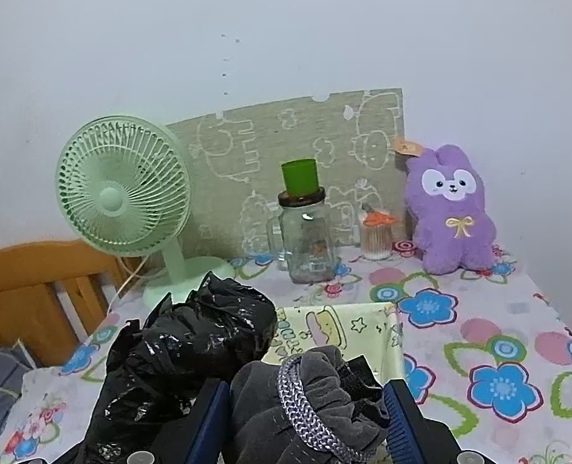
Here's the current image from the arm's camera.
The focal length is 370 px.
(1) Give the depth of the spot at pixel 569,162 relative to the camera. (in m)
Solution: 0.57 m.
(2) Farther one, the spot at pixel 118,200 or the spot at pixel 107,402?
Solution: The spot at pixel 118,200.
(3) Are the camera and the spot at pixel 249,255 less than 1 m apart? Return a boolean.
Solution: True
